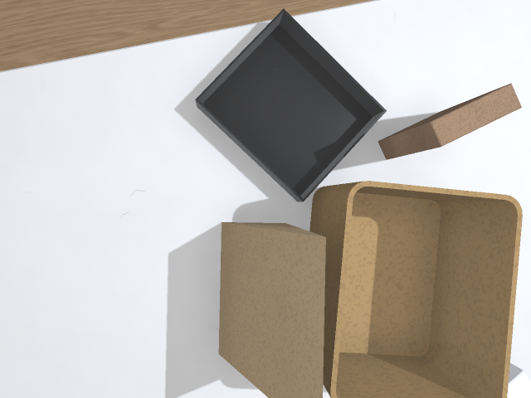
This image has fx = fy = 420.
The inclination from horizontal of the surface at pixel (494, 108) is 0 degrees.
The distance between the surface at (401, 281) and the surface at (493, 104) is 0.19 m.
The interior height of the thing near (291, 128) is 0.03 m.
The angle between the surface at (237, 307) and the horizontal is 68 degrees.
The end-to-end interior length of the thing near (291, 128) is 0.13 m.
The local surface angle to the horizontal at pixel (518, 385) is 0 degrees.
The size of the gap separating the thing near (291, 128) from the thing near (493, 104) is 0.02 m.
